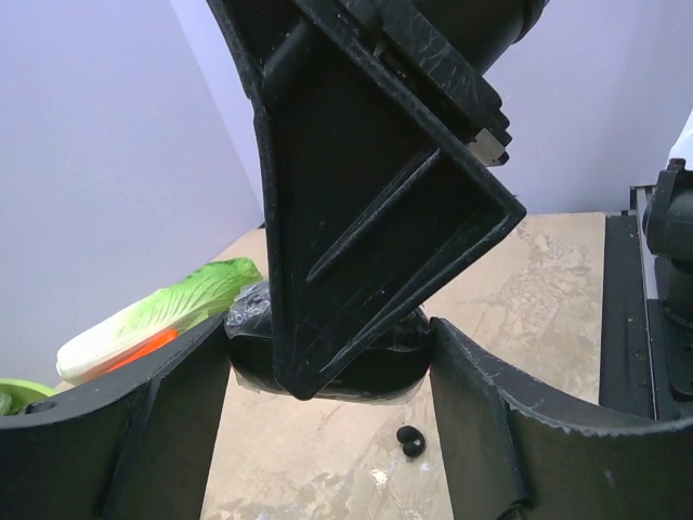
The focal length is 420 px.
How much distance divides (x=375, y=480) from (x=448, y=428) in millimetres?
264

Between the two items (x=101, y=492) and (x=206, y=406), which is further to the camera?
(x=206, y=406)

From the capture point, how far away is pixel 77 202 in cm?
64.6

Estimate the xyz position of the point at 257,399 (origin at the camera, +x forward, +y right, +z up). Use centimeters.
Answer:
(47.5, -10.9, -15.3)

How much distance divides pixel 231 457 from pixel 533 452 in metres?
0.410

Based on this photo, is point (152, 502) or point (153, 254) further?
point (153, 254)

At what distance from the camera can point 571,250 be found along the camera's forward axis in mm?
542

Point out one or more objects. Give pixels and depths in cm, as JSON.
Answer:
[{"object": "black rounded charging case", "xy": [375, 369], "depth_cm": 12.8}]

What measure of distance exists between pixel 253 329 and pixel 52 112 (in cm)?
68.6

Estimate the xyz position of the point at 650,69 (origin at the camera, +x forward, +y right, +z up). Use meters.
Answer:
(0.528, 0.375, 0.244)

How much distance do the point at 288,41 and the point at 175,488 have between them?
106mm

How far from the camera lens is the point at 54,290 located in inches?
24.40

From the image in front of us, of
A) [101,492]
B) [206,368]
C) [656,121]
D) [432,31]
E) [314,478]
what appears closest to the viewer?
[101,492]

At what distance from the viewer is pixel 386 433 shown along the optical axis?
1.266 feet

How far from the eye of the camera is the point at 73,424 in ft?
0.209

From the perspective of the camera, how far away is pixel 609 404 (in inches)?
13.75

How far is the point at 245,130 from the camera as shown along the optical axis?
2.897 ft

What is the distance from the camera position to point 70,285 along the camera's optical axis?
25.15 inches
